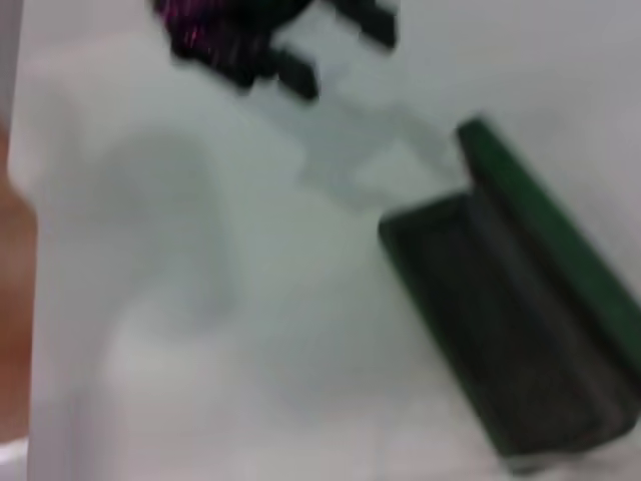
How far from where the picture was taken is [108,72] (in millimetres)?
474

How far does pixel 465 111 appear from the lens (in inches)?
16.25

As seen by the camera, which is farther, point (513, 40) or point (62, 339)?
point (513, 40)

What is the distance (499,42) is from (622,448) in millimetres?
291

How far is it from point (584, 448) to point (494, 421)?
0.042 meters

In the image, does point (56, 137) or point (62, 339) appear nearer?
point (62, 339)

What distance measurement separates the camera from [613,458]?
29.2 cm

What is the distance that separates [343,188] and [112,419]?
188 millimetres

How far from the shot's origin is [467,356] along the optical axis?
0.317 metres

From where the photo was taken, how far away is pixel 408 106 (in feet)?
1.380

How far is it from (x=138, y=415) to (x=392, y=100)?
26.1 cm

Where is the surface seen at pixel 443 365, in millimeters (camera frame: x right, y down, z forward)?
(61, 65, 322)

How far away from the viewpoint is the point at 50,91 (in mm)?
467

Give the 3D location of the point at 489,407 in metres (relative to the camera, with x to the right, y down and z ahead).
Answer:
(0.080, 0.082, 0.303)

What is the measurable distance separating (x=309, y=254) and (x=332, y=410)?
0.312 feet

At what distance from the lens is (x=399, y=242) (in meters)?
0.357

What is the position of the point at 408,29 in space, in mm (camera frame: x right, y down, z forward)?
(62, -162, 466)

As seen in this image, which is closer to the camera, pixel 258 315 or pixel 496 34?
pixel 258 315

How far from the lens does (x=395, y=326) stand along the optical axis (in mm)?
335

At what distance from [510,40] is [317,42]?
0.469ft

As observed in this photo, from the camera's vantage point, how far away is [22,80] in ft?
1.568
